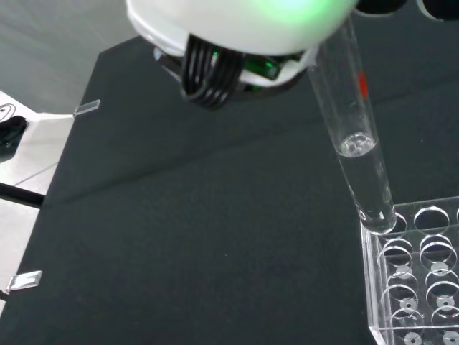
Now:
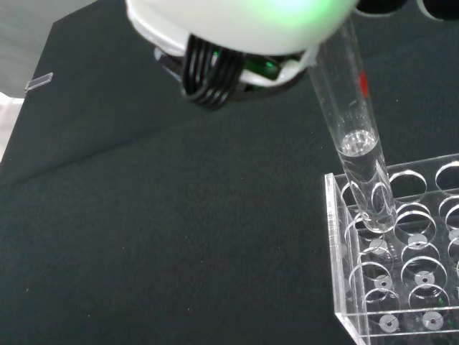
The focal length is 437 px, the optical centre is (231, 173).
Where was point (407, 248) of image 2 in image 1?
[431, 274]
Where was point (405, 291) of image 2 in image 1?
[428, 311]
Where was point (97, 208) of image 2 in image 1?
[144, 226]
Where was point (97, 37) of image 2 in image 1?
[142, 68]
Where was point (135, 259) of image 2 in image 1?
[179, 274]
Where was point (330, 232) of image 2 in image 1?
[364, 257]
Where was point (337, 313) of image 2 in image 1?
[370, 326]
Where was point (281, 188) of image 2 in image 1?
[314, 215]
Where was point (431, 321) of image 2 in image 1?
[451, 340]
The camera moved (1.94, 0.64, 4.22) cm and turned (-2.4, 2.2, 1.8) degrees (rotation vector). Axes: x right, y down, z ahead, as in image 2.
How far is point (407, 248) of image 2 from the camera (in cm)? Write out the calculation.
Match in image 1: (431, 274)
Lens distortion: small
Without the rotation = (431, 274) rotated by (2.4, -2.2, -1.8) degrees = (412, 247)
Disparity in x = 412 - 407 = 5 px, too small to triangulate
Depth ≈ 27.1 cm
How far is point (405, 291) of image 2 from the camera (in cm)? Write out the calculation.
Match in image 1: (428, 311)
Lens distortion: small
Without the rotation = (428, 311) rotated by (2.4, -2.2, -1.8) degrees = (410, 283)
Disparity in y = 283 - 291 = -8 px, too small to triangulate
Depth ≈ 25.9 cm
